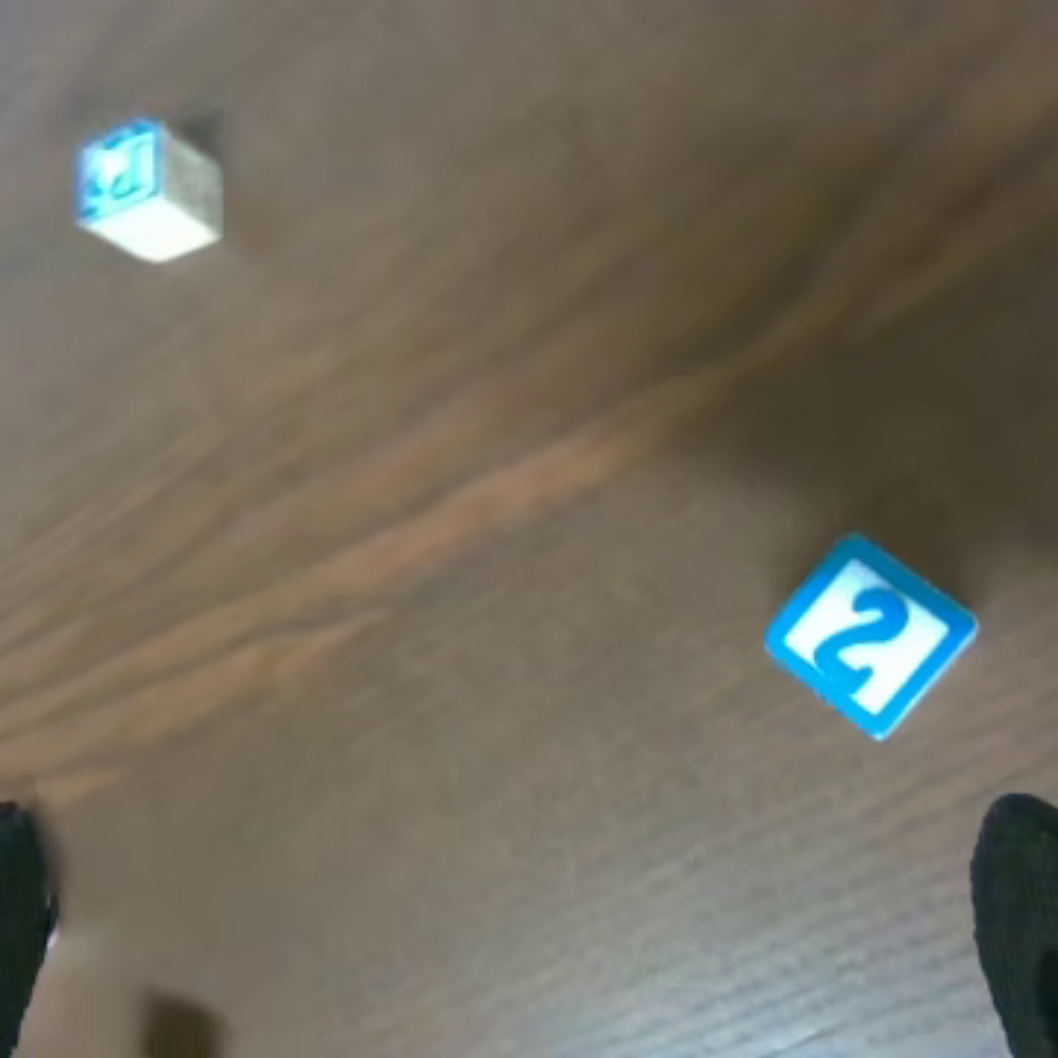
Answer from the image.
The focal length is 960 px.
### Should a rope on the block @ (868, 633) be pulled rightwards to centre it in the frame?
No.

### Suppose a sheet of paper hides the photo's left half. Would most of the block @ (868, 633) be hidden?
No.

